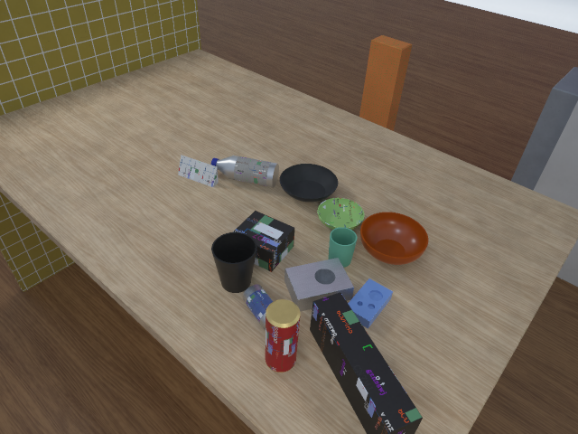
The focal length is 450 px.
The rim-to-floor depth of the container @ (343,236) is 6.1 centimetres.
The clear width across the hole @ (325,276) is 4.0 centimetres.
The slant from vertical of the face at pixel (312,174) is 47 degrees.
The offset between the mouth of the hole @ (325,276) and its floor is 3.5 centimetres.
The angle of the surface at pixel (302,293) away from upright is 89 degrees.
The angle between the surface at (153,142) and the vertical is 90 degrees.
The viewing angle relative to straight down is 49 degrees.
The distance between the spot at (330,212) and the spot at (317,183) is 12.0 centimetres.
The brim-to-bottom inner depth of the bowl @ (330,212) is 2.3 centimetres.
